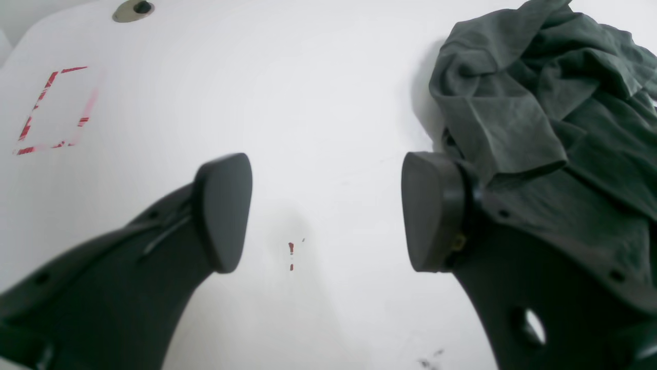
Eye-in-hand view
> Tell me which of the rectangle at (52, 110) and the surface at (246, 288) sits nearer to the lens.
The surface at (246, 288).
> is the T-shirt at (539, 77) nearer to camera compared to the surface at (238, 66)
Yep.
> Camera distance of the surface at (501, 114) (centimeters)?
23 cm.
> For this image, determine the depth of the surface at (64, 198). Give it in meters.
0.27 m.
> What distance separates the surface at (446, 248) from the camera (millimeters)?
82 mm.
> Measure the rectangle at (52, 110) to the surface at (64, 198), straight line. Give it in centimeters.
16 cm.
